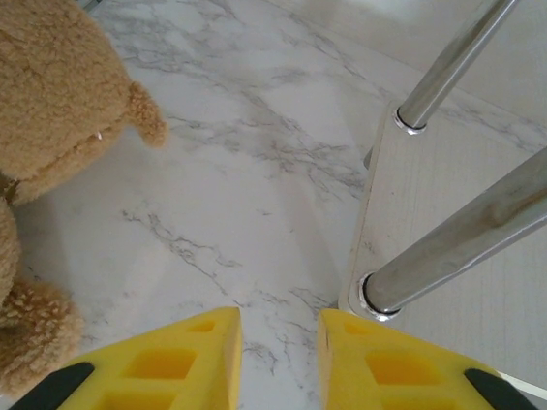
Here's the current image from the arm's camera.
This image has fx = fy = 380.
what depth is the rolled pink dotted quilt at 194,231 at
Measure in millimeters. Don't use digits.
Not in this picture
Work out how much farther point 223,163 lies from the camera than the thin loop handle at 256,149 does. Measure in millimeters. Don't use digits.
Not in view
Which has the larger distance to the camera, point 28,91 or the shelf leg at 453,66?
The shelf leg at 453,66
